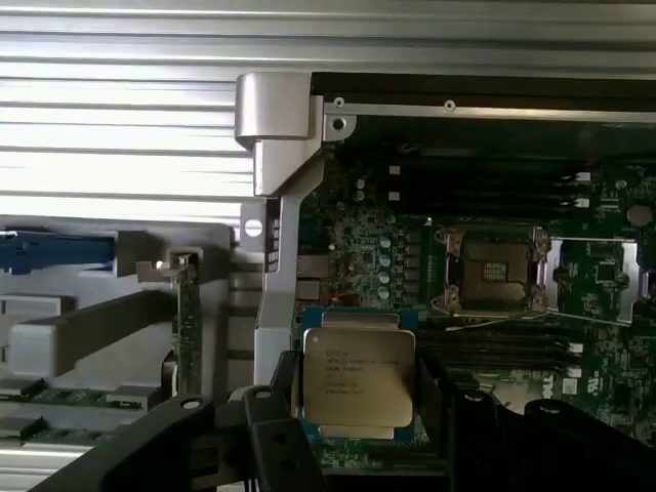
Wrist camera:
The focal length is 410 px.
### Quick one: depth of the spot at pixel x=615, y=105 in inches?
~7.0 in

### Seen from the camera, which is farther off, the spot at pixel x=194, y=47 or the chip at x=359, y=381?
The spot at pixel x=194, y=47

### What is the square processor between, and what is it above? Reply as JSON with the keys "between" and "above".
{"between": "the black gripper fingers", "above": "the green circuit board"}

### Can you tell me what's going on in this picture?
A black gripper is holding a square computer processor over a green circuit board inside an open metal computer chassis.

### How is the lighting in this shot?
It's uneven, with bright glare on the ridged metal at the upper left and a fairly dark right side.

